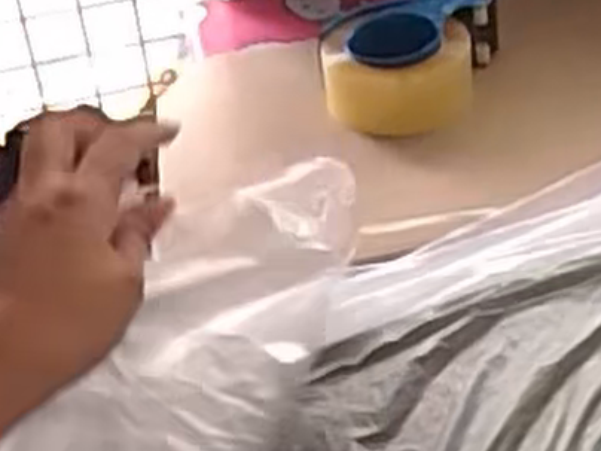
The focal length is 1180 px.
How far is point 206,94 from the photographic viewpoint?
42.51 inches

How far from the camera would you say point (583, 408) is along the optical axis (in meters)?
0.564

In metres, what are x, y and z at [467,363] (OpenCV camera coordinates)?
(0.085, 0.070, 0.603)

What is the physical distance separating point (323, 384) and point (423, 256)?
0.354ft

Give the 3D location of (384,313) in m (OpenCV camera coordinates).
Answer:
(0.045, 0.046, 0.629)

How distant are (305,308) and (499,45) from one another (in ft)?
1.552

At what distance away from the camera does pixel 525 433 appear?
55.7 centimetres

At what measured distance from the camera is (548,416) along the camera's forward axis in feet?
1.852

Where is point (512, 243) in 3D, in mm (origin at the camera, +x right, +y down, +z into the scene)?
(121, 10, 667)

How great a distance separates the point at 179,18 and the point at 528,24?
1.182 feet

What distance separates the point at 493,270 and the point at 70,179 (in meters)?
0.255

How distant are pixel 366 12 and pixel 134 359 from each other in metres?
0.522

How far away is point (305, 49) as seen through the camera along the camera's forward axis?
3.426 ft

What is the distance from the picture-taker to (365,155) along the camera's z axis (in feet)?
3.045

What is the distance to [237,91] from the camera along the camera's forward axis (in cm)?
106.3

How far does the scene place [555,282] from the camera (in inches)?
25.17

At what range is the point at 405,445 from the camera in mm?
567
